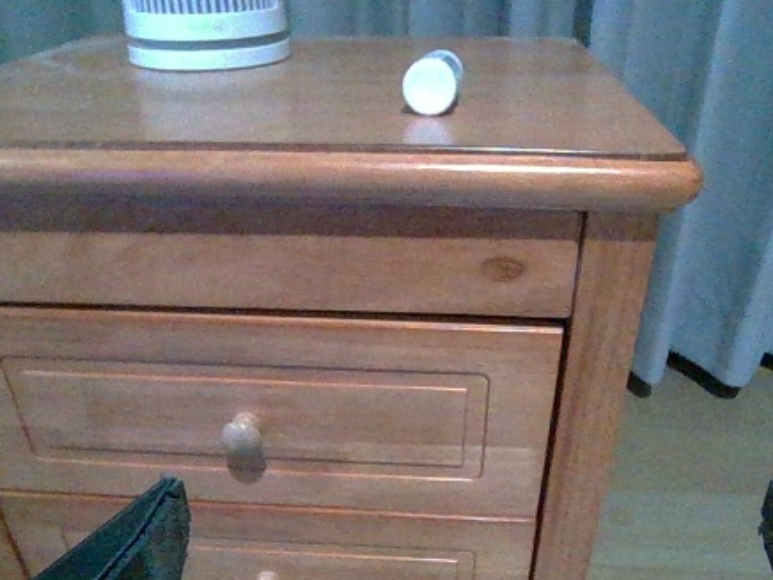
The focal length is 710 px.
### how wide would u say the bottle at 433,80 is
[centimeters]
3cm

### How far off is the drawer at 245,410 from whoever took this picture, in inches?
17in

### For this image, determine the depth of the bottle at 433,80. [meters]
0.38m

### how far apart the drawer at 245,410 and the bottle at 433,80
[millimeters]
220mm

